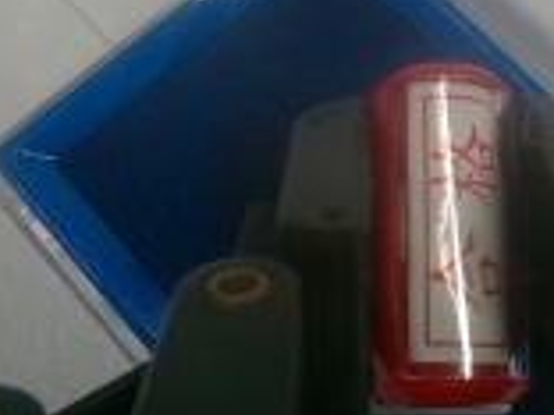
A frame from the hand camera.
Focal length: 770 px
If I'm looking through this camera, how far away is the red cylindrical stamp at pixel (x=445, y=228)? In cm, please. roughly 8.8 centimetres
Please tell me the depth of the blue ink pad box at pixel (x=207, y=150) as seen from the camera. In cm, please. roughly 14.1 centimetres
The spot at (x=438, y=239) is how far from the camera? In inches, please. roughly 3.4 inches
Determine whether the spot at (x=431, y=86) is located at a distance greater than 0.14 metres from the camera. no
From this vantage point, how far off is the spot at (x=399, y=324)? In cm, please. roughly 8.6 centimetres
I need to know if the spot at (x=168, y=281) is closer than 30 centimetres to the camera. yes
